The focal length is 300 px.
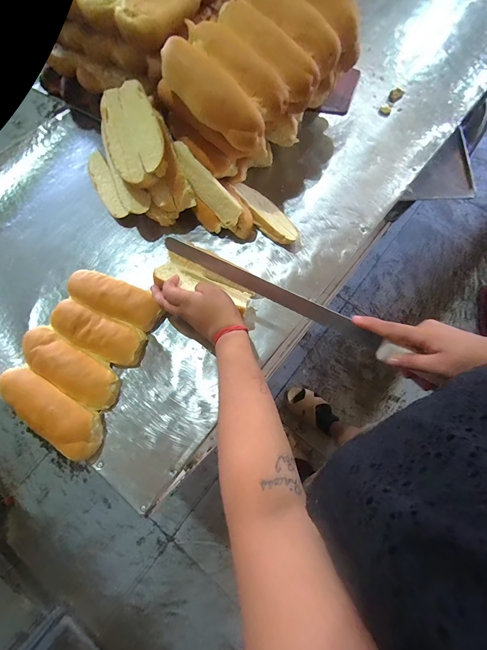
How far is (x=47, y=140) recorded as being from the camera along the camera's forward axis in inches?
21.99

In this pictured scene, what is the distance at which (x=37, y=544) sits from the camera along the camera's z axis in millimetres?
1155

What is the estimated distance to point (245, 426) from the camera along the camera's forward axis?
280 millimetres

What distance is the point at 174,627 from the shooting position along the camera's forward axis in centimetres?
102.3

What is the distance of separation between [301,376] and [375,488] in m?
1.07

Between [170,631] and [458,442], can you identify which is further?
[170,631]

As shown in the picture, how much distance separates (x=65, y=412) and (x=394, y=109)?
2.458 feet

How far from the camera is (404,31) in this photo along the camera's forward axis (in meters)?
0.60

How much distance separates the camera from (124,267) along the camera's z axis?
19.41 inches

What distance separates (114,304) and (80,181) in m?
0.27

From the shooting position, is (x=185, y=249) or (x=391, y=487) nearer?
(x=391, y=487)

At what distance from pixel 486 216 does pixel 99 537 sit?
216.9 cm

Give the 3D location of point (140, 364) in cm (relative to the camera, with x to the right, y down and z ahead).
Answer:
(-15.4, 5.9, 44.3)

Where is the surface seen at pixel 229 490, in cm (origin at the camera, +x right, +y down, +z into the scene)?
(-1.1, 13.9, 24.9)

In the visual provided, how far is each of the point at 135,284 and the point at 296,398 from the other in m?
0.86

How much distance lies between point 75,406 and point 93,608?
1.23 metres

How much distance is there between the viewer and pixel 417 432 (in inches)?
8.29

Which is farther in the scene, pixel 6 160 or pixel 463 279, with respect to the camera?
pixel 463 279

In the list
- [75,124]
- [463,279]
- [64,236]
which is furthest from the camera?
[463,279]

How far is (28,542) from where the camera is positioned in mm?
1144

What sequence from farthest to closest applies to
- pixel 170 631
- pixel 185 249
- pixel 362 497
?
pixel 170 631, pixel 185 249, pixel 362 497

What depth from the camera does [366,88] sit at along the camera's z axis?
56.9cm

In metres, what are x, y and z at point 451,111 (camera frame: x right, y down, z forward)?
(0.383, -0.393, 0.546)
